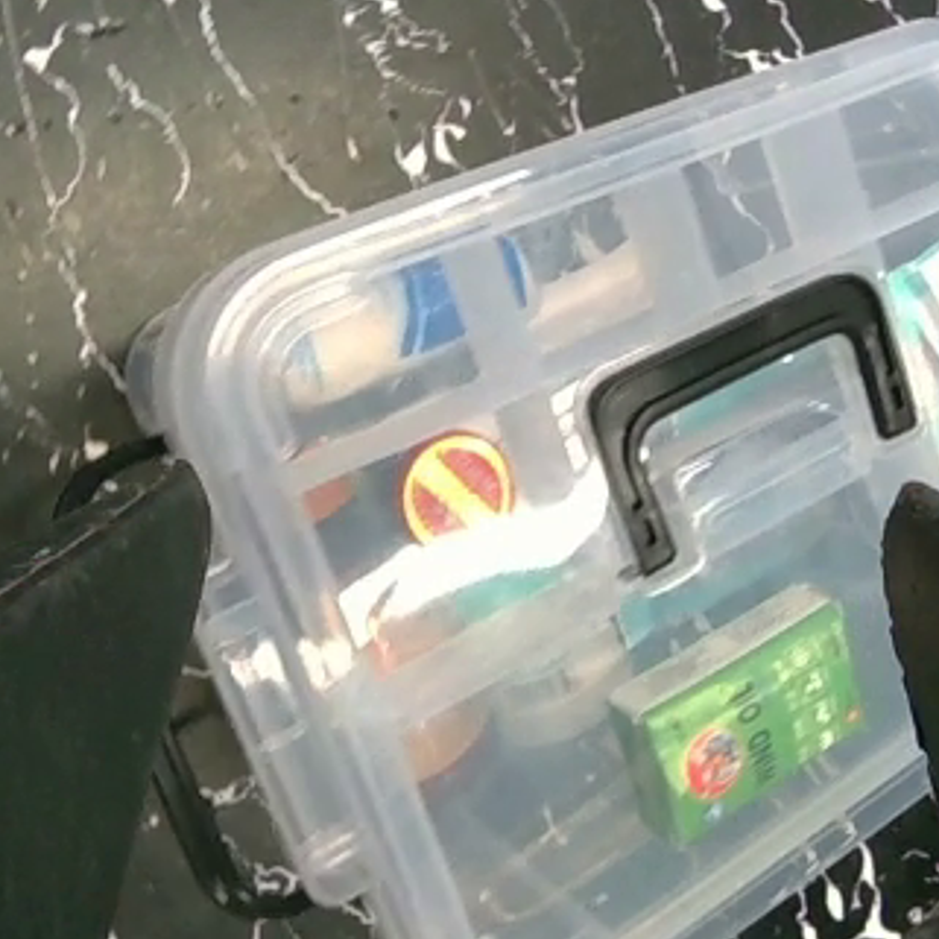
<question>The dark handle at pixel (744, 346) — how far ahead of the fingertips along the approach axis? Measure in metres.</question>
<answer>Roughly 0.075 m</answer>
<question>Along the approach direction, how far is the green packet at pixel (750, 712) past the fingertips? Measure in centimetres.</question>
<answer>Roughly 2.0 cm</answer>
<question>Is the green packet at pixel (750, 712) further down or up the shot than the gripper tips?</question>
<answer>Down</answer>
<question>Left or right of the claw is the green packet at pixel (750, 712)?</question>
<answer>Right</answer>
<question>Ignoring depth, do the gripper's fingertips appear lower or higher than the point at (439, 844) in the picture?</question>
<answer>Higher</answer>
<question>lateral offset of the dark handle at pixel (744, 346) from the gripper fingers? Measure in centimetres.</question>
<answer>4.1 cm to the right</answer>
